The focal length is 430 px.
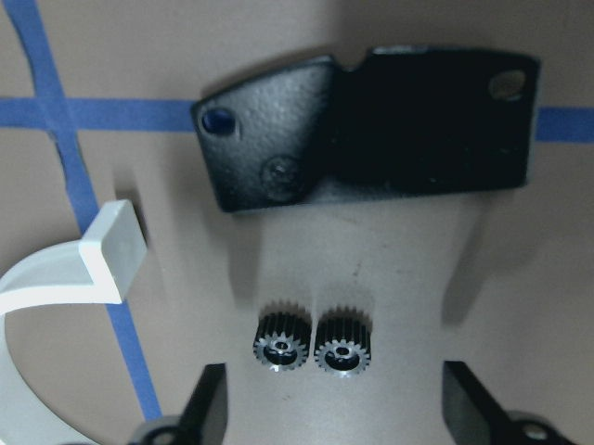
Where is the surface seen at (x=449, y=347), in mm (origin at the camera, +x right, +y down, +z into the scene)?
(61, 52, 176)

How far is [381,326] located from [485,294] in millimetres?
42

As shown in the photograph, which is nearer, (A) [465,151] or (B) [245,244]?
(A) [465,151]

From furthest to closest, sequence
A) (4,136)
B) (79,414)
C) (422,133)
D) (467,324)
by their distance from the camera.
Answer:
(79,414)
(467,324)
(4,136)
(422,133)

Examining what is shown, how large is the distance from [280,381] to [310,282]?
0.202 ft

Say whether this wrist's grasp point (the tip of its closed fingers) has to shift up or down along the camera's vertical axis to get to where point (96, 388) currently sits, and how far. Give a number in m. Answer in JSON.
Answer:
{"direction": "down", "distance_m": 0.026}

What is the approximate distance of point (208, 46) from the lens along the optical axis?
0.405 feet

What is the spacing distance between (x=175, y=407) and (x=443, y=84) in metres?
0.195

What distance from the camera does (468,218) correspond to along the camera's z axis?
0.473 ft

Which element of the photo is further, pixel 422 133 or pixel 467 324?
pixel 467 324

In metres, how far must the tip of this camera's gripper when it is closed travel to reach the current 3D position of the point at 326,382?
0.038

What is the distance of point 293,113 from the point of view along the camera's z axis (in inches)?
4.74

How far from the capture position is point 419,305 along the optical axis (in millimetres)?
166

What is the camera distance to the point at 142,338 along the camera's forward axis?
192 mm

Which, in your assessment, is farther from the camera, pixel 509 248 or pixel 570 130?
pixel 509 248

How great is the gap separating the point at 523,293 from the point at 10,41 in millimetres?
190

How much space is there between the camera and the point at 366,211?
14.7 centimetres

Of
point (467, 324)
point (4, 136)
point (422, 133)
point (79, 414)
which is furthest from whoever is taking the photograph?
point (79, 414)

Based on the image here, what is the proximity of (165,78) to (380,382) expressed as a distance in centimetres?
15.2

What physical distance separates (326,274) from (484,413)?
7.0cm

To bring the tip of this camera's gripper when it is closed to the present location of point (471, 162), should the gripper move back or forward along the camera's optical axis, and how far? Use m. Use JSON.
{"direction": "back", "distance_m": 0.038}

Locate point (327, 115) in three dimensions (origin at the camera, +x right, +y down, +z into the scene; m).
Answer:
(0.007, -0.030, 0.120)

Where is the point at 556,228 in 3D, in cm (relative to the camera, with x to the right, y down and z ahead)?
(8.5, 0.2, 14.3)

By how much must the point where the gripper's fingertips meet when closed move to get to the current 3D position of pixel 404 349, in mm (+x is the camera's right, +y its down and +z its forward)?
(31, -5, 19)

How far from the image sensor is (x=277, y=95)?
11.9cm

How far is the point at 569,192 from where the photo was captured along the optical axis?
5.35 inches

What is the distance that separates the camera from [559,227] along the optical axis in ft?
0.469
